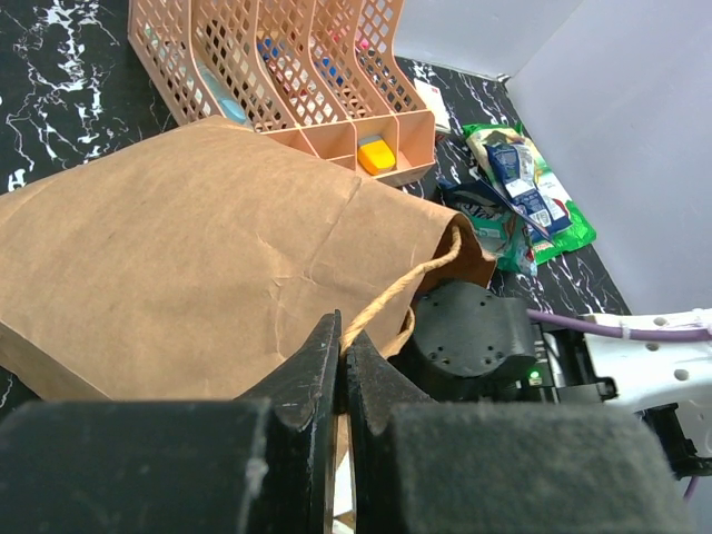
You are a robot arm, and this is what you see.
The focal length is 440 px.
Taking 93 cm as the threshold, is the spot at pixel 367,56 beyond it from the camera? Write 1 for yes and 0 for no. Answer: 0
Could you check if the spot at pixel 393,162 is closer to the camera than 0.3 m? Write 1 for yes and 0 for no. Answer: 0
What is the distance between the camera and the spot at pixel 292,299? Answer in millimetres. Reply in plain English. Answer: In camera coordinates, the spot at pixel 292,299 has a depth of 181 mm.
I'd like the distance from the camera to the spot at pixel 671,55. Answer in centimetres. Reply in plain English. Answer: Measured from the camera, the spot at pixel 671,55 is 75.7 cm away.
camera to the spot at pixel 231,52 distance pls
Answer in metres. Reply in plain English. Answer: In camera coordinates, the spot at pixel 231,52 has a depth of 0.547 m.
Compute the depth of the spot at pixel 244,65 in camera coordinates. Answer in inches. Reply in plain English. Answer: The spot at pixel 244,65 is at a depth of 21.2 in.
